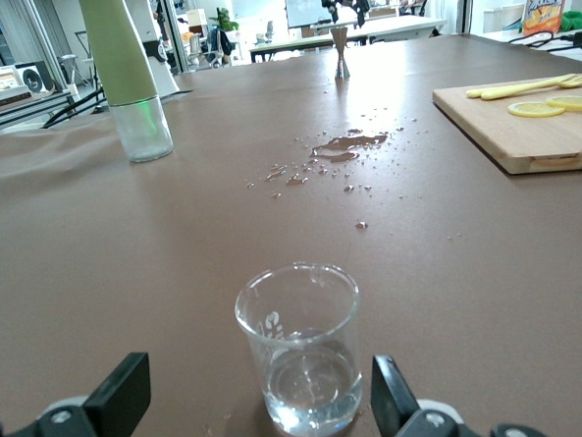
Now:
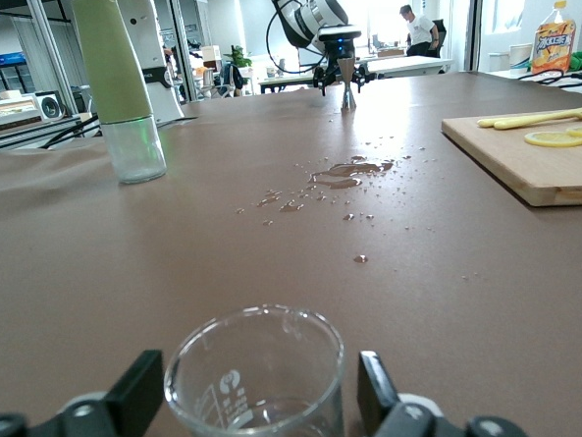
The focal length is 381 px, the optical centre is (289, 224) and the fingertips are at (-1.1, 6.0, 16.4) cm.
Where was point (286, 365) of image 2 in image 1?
[312, 306]
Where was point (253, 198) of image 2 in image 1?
[260, 173]
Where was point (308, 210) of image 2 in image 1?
[312, 183]
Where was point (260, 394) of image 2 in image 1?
[294, 328]
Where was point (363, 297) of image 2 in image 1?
[365, 257]
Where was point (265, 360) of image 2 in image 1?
[297, 303]
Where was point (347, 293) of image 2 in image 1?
[352, 254]
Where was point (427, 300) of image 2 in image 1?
[418, 257]
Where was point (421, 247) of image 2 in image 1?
[413, 214]
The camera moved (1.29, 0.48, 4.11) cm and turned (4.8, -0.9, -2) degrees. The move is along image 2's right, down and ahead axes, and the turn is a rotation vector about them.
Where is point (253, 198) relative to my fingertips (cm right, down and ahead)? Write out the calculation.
In image 1: (260, 173)
Lens distortion: small
Corrected for the turn = (260, 173) rotated by (-4.8, 0.9, 2) degrees = (267, 204)
Parallax in x = 267 − 253 = 14 px
Pixels from centre = 267 − 289 = -22 px
Depth = (focal length × move right − pixels from centre × move ahead) / parallax = (381 × 1.29 − (-22) × 4.11) / 14 = (491.49 − (-90.42)) / 14 = 581.91 / 14 = 41.6 cm
Right of the camera = (x − centre x) × depth / focal length = (253 − 289) × 41.6 / 381 = -3.9 cm
Down from the camera = (y − centre y) × depth / focal length = (198 − 224) × 41.6 / 381 = -2.8 cm
Offset = (right, down, depth) − fingertips = (-3.9, -2.8, 41.6) − (-1.1, 6.0, 16.4) = (-2.8, -8.8, 25.2) cm
Would closing now pinch that exact spot? no
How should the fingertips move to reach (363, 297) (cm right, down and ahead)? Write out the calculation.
In image 1: (365, 257)
Lens distortion: small
Corrected for the turn = (365, 257) rotated by (-4.8, 0.9, 2) degrees = (370, 292)
Parallax in x = 370 − 363 = 7 px, too small to triangulate
Depth by eye ≈ 22.5 cm
Right of the camera = (x − centre x) × depth / focal length = (363 − 289) × 22.5 / 381 = 4.4 cm
Down from the camera = (y − centre y) × depth / focal length = (297 − 224) × 22.5 / 381 = 4.3 cm
Offset = (right, down, depth) − fingertips = (4.4, 4.3, 22.5) − (-1.1, 6.0, 16.4) = (5.5, -1.7, 6.1) cm
Would closing now pinch that exact spot? no
